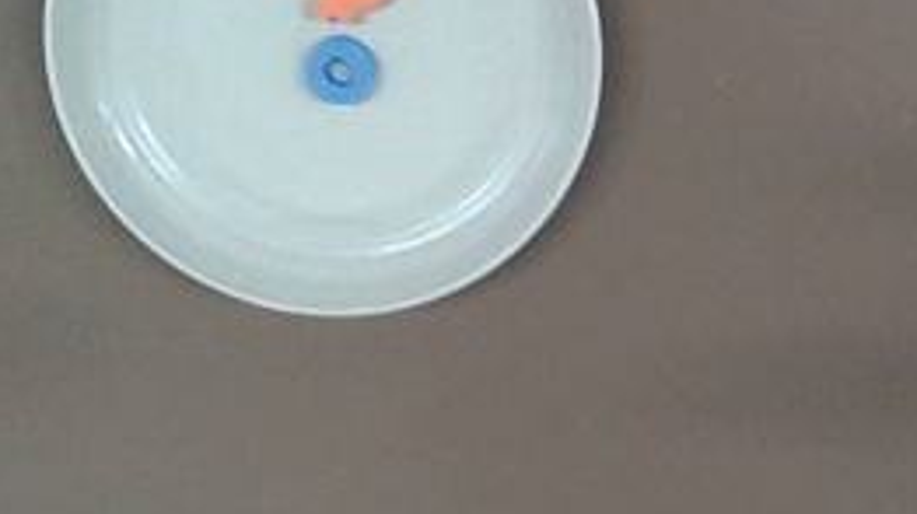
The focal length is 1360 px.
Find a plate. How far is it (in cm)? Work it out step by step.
Position in the image: (323, 15)
Opposite edges: (47, 45), (600, 45)
Apparent size = 600 - 47 = 553 px
Real size ≈ 19.8 cm
Depth = focal length * real size / apparent size = 1360 * 19.8 / 553 = 48.7 cm
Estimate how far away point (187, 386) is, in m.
0.55
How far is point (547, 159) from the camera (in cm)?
52.1
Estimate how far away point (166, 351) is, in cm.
54.7
